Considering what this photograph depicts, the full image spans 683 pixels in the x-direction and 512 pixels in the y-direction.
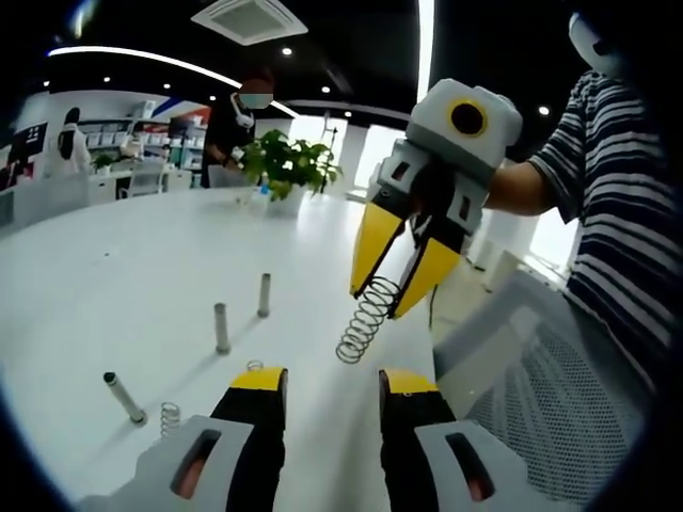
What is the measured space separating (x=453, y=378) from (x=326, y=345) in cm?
18.1

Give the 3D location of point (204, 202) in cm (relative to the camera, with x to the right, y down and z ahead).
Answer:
(-55.7, -25.8, 79.8)

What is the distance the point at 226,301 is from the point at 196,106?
5453 mm

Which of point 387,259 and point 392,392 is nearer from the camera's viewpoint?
point 392,392

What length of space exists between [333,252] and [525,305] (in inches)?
17.43

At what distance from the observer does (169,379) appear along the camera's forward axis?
143mm

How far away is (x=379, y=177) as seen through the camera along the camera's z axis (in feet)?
0.432

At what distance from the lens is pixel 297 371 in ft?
0.680

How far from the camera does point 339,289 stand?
0.391 m

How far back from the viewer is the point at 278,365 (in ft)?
0.680

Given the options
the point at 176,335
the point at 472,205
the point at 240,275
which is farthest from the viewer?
the point at 240,275

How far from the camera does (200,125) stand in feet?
11.649

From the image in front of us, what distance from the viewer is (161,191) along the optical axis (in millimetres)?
2037

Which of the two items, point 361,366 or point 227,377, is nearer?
point 227,377

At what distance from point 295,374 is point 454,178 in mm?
223

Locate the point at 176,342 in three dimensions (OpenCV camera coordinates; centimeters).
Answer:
(-17.2, 8.4, 18.5)

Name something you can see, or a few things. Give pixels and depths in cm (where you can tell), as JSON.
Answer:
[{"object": "plant", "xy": [284, 164], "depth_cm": 76.5}, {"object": "mesh chair", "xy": [534, 362]}, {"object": "steel spring", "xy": [367, 317]}]

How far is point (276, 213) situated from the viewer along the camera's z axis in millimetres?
819
